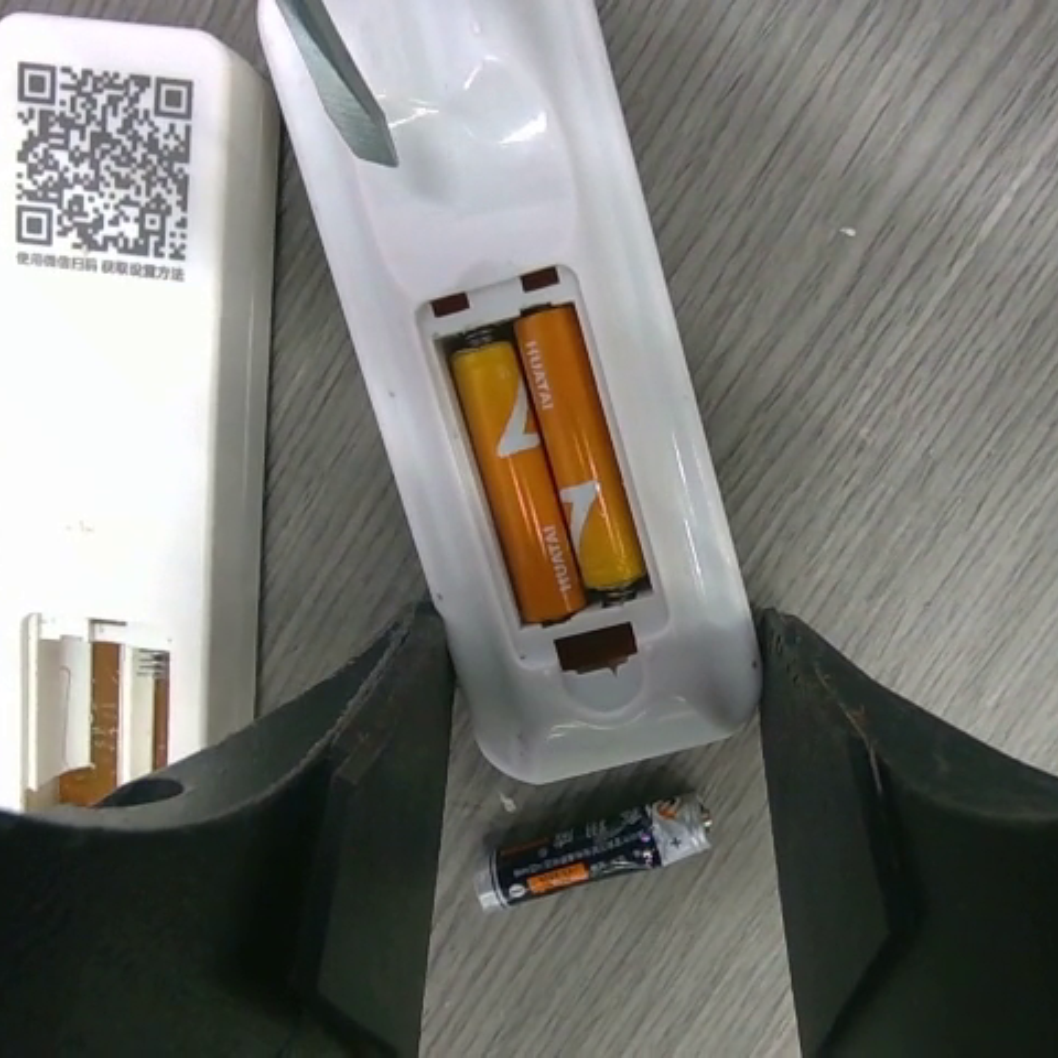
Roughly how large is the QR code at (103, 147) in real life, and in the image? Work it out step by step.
True span: about 2.5 cm
Endpoints: (99, 251), (106, 71)
Apparent span = sqrt((106 - 99)^2 + (251 - 71)^2) = 180 px
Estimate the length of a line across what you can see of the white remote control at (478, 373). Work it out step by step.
True span: about 4.7 cm
Endpoints: (372, 401), (675, 323)
Apparent span = sqrt((675 - 372)^2 + (401 - 323)^2) = 313 px
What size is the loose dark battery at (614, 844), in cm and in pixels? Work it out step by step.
True span: about 4.3 cm
Endpoints: (478, 880), (711, 820)
Apparent span = sqrt((711 - 478)^2 + (880 - 820)^2) = 241 px
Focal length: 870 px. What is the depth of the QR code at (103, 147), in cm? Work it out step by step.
Depth = focal length * true span / apparent span = 870 * 2.5 / 180 = 12.1 cm
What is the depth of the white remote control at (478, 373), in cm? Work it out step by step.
Depth = focal length * true span / apparent span = 870 * 4.7 / 313 = 13.1 cm
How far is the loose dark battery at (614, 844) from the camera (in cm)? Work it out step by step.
Depth = focal length * true span / apparent span = 870 * 4.3 / 241 = 15.5 cm
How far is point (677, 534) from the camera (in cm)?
13.1
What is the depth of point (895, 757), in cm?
8.5
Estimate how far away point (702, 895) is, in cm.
16.0
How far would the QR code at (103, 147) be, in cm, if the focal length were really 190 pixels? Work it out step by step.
Depth = focal length * true span / apparent span = 190 * 2.5 / 180 = 2.6 cm
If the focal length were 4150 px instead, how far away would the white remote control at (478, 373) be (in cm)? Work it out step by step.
Depth = focal length * true span / apparent span = 4150 * 4.7 / 313 = 62.3 cm
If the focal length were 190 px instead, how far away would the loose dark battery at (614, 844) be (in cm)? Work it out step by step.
Depth = focal length * true span / apparent span = 190 * 4.3 / 241 = 3.4 cm
